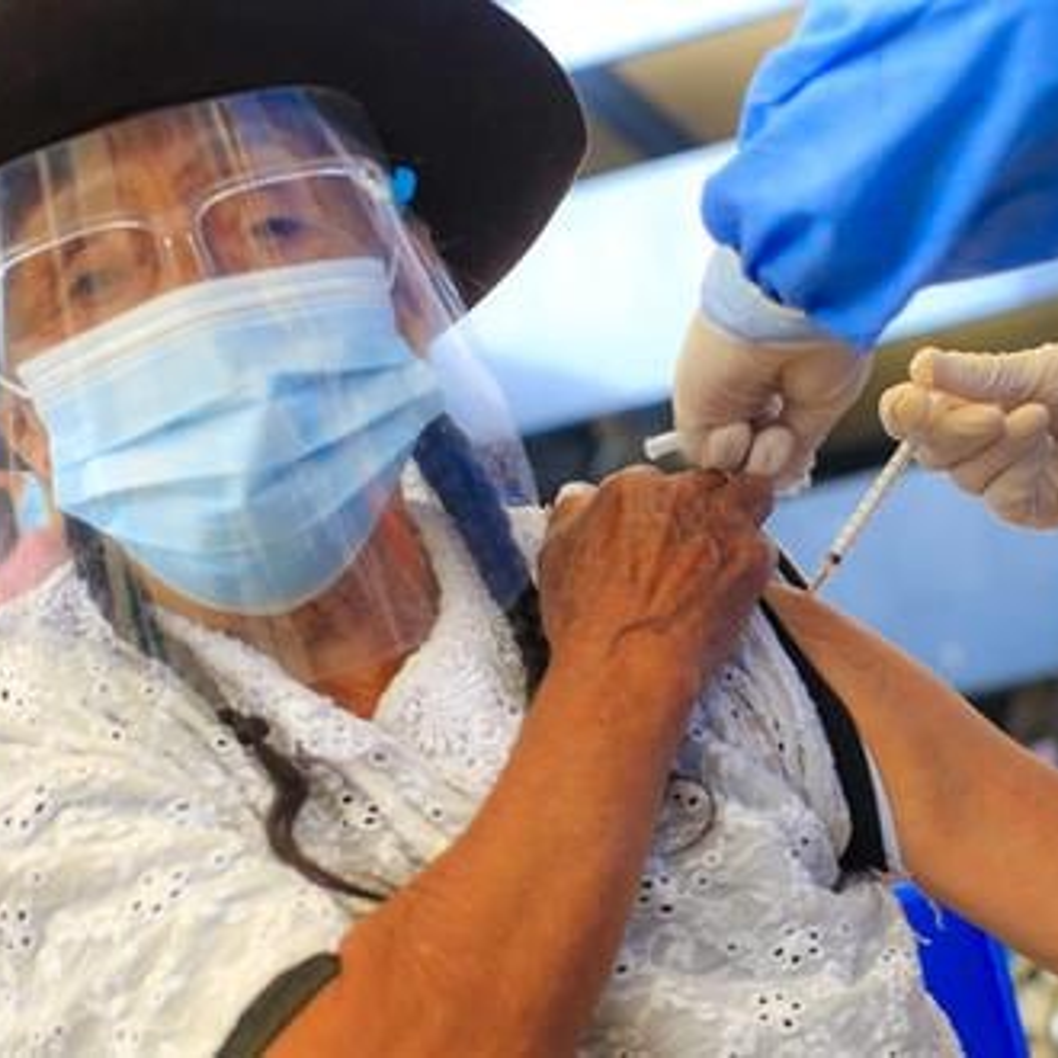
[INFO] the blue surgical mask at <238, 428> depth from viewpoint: 126 centimeters
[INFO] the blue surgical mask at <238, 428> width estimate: 15 centimeters
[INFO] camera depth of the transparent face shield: 126 centimeters
